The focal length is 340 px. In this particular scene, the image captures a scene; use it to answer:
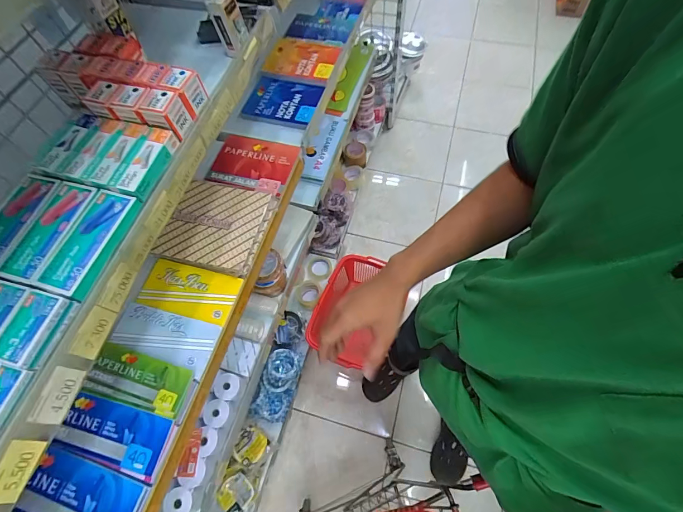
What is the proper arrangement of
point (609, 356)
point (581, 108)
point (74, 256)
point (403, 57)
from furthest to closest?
point (403, 57) > point (74, 256) > point (581, 108) > point (609, 356)

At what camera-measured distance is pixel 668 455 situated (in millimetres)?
215

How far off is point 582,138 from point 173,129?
44.5 centimetres

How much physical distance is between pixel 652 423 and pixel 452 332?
0.845 ft

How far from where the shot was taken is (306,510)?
3.687 ft

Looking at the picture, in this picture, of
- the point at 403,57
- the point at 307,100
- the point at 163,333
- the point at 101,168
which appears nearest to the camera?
the point at 101,168

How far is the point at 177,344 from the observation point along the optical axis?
0.67 m

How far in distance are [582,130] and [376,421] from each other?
122.7 cm

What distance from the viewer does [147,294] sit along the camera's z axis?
72.8 centimetres

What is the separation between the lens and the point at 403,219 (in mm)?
1614

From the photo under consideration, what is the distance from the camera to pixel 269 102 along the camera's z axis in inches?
37.92

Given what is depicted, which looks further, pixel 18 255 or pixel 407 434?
pixel 407 434

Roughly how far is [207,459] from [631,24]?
3.270ft

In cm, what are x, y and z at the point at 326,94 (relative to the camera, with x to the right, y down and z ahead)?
(-4.3, -46.7, 99.5)

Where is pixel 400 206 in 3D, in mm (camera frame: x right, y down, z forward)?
(284, -241, 1659)

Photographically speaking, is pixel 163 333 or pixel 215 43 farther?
pixel 163 333

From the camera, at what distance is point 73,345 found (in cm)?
35.2

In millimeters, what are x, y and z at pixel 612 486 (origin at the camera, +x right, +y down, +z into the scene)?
(218, 185, 277)

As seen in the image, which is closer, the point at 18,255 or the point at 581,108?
the point at 581,108

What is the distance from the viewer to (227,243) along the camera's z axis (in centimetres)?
74.7

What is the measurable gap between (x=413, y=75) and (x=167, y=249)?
1.64m

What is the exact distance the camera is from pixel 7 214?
40.0 centimetres

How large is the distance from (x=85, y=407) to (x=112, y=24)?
0.63 metres
